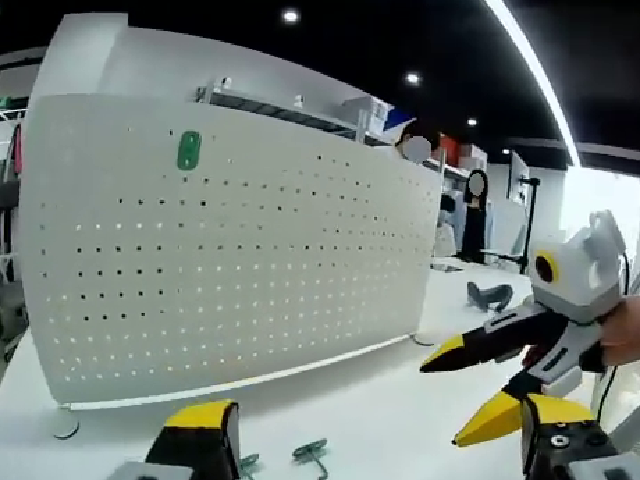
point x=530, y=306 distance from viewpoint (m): 0.2
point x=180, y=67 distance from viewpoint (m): 2.2
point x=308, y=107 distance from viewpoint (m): 3.0
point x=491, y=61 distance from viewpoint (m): 2.5
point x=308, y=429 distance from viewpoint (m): 0.3
